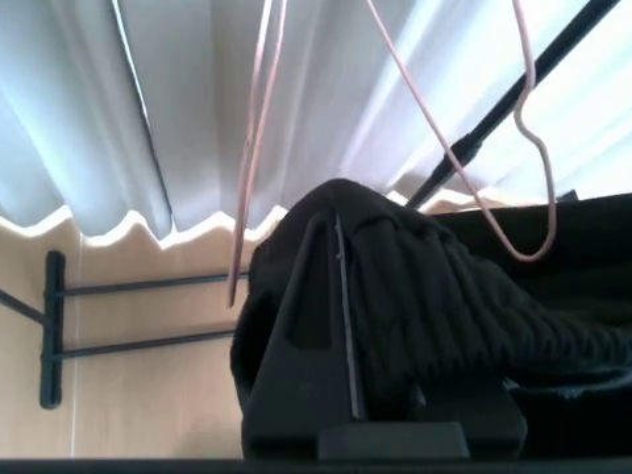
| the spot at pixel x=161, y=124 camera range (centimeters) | 80.2 |
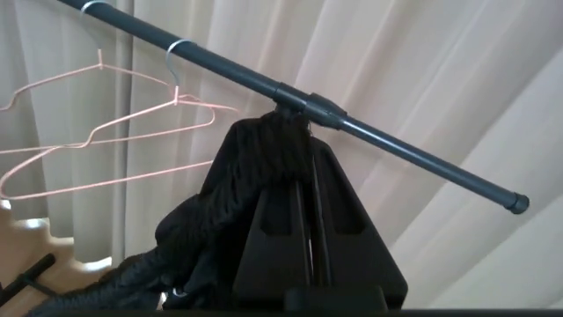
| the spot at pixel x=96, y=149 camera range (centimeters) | 94.4 |
